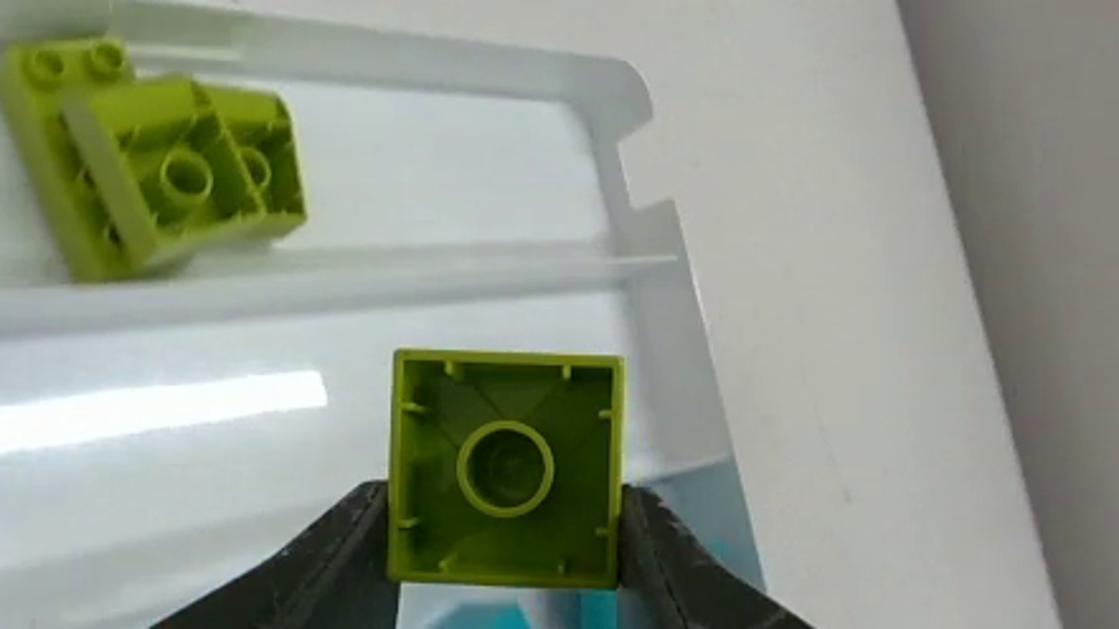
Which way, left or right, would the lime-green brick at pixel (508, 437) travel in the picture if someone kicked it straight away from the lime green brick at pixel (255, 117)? right
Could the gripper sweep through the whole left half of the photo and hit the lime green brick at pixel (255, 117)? yes
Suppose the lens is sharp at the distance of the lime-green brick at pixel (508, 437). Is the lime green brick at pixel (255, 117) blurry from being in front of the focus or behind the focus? behind the focus
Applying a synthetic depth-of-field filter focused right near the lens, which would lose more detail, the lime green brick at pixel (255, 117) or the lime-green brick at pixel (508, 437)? the lime green brick
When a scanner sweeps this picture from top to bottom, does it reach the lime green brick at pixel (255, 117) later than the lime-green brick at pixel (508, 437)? no
